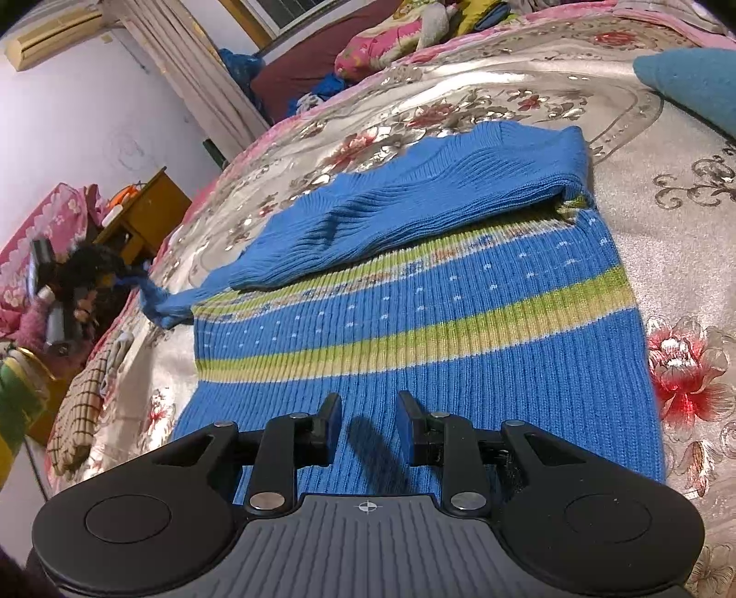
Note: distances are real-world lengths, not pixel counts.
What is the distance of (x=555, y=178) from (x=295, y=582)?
0.665 ft

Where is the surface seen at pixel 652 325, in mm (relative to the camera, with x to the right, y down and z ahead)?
(127, 4, 115)

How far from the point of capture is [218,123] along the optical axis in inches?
75.88

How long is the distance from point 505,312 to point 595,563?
0.133 m

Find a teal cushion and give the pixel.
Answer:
[690, 83]

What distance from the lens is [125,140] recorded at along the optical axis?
61.33 inches

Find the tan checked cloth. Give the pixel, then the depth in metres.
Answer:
(83, 410), 0.402 metres

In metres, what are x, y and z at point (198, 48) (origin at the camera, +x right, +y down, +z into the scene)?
(-1.168, -1.833, 1.577)

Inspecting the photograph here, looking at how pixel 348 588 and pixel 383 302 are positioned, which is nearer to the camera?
pixel 348 588

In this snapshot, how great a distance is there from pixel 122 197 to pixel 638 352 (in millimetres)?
1873

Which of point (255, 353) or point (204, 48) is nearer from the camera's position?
point (255, 353)

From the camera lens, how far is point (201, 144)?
6.861 feet

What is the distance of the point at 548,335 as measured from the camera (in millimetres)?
139

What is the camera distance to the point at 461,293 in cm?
17.6

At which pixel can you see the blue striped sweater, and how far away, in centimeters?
(460, 331), 16.6 centimeters

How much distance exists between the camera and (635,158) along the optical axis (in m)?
0.167

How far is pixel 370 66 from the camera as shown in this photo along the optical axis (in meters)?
1.331

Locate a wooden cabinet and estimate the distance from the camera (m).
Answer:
(147,216), 1.267 m

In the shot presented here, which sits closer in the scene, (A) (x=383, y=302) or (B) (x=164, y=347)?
(A) (x=383, y=302)

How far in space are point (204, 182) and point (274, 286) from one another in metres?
2.350

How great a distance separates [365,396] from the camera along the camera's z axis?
0.176 m
